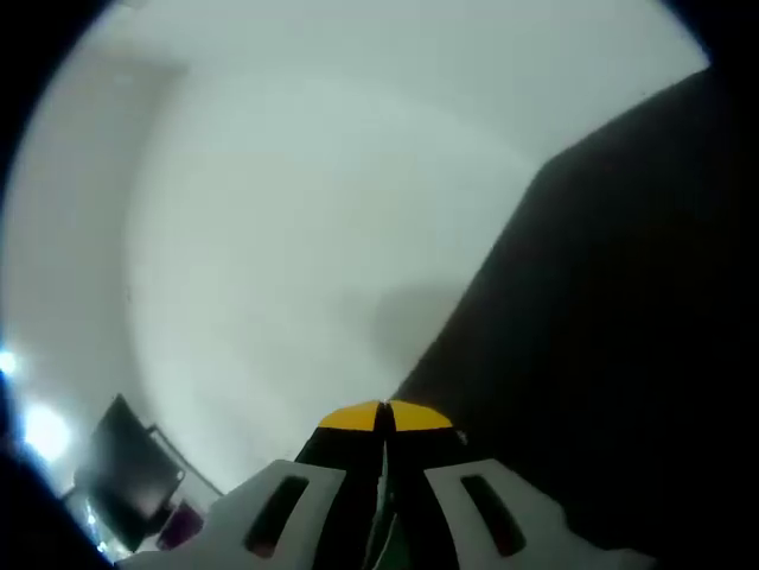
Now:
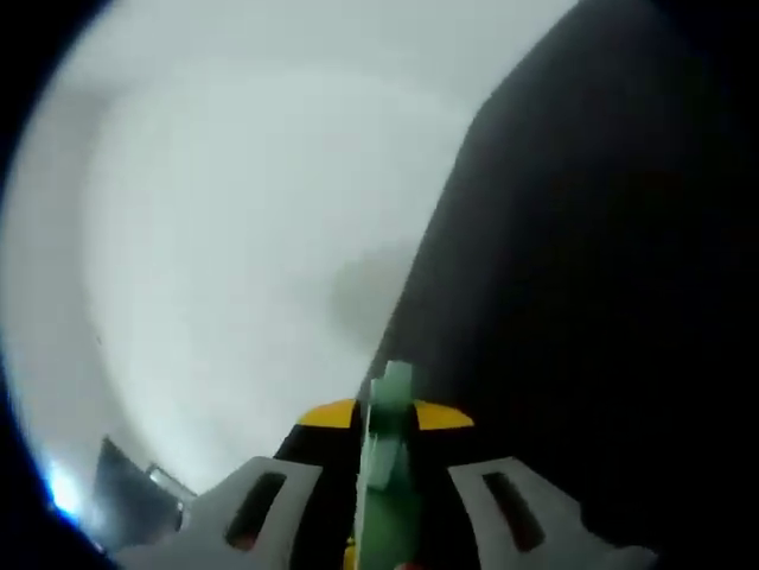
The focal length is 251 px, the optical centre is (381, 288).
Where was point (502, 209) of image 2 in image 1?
[552, 290]
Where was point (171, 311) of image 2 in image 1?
[214, 295]
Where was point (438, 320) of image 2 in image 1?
[479, 367]
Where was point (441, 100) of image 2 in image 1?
[510, 147]
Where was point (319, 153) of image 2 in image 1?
[388, 179]
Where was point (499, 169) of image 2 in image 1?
[557, 247]
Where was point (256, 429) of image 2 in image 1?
[273, 420]
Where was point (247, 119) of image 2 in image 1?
[320, 129]
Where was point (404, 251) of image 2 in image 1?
[453, 286]
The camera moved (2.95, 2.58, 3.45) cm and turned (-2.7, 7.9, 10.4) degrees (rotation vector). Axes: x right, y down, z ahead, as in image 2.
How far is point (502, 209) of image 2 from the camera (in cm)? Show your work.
In image 1: (552, 290)
Lens distortion: too large to triangulate
Depth by eye ≈ 15.9 cm
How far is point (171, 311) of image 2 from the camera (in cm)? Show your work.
In image 1: (214, 295)
Lens distortion: too large to triangulate
Depth by eye ≈ 57.4 cm
